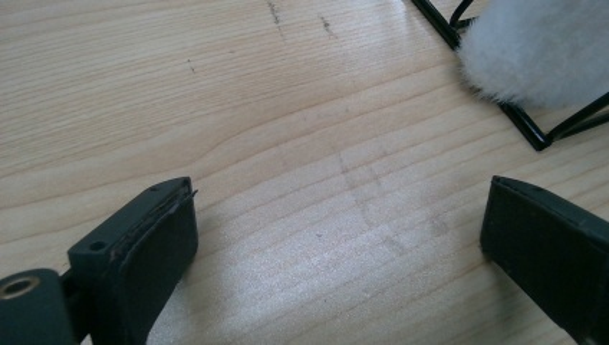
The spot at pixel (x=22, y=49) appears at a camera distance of 14.3 cm.
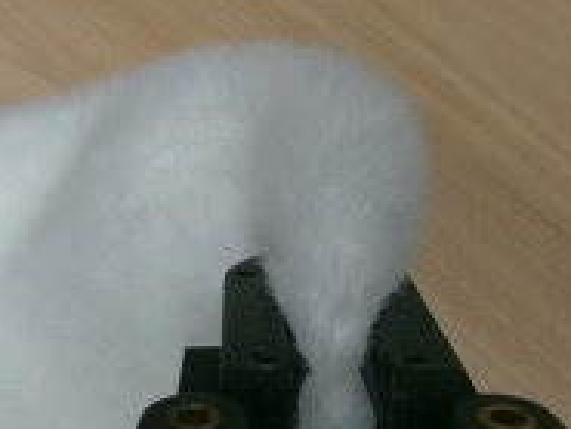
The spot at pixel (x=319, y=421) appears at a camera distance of 8.6 cm.
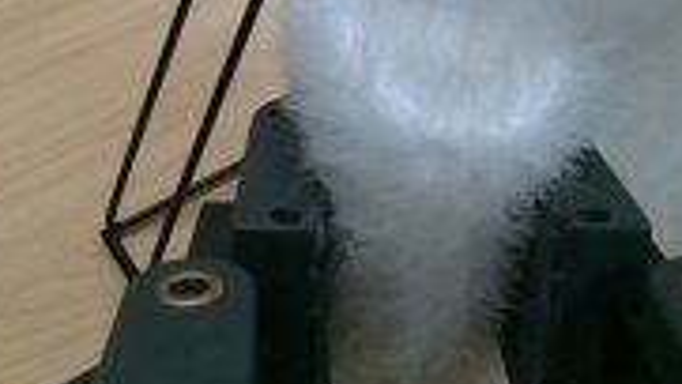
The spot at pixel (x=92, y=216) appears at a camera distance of 29.1 cm.
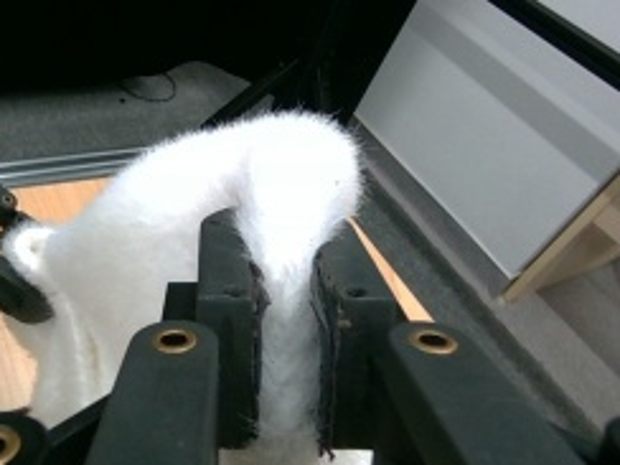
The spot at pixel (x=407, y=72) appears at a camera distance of 165.2 cm.
